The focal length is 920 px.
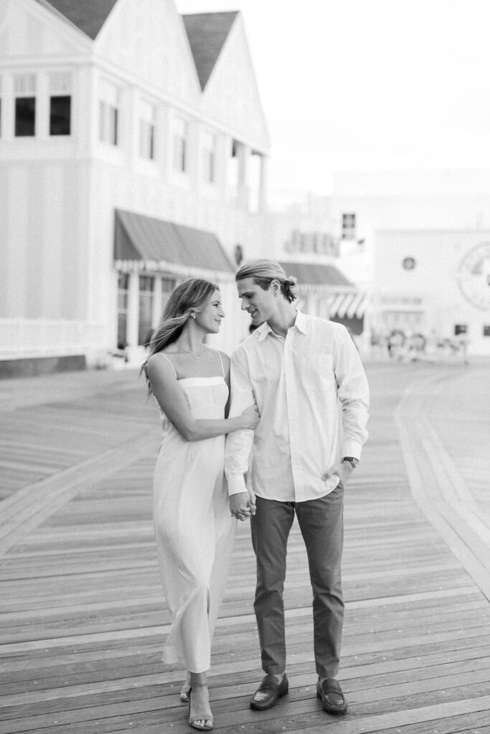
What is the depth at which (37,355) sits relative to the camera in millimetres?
19047

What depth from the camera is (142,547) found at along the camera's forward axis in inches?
233

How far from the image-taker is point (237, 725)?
11.0 feet

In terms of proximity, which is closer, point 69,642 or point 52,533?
point 69,642

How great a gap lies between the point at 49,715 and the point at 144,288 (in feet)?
71.2

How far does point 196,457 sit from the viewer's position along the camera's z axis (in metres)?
3.46

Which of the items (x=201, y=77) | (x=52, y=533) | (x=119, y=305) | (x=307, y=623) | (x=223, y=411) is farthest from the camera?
(x=201, y=77)

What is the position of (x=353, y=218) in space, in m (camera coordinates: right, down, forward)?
(5.81, -7.95, 49.34)

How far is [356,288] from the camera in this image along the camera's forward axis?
113 ft

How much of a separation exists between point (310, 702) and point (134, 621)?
3.89 feet

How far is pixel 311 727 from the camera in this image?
132 inches

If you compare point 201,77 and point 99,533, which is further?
point 201,77

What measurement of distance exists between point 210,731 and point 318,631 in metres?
0.56

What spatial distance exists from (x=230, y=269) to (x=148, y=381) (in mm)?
24671

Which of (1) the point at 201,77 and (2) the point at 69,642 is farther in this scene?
(1) the point at 201,77

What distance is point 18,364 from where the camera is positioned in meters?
18.2

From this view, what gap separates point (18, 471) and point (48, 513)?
1809 mm

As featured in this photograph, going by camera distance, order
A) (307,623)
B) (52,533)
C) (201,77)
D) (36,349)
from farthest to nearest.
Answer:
(201,77) > (36,349) > (52,533) > (307,623)

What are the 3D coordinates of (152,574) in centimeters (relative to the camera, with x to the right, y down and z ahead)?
(-53, 119, 529)

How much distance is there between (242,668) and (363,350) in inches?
1541

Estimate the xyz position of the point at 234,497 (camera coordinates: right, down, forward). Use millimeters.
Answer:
(-37, 478, 3375)

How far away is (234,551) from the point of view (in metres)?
5.88

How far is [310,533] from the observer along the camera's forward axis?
3.54m
